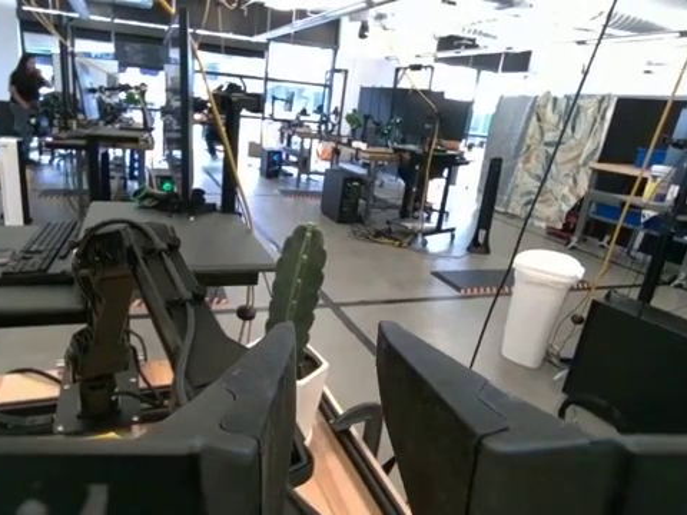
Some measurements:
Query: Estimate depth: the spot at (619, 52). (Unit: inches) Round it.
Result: It's 208 in away.
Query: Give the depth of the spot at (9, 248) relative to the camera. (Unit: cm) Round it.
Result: 112 cm or so.
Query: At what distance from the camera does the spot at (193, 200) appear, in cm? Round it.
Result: That's 139 cm.
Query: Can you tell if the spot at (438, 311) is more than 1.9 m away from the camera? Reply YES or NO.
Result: YES.
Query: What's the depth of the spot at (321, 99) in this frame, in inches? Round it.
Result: Estimated at 223 in.
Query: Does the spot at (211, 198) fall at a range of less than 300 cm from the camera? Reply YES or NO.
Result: YES.
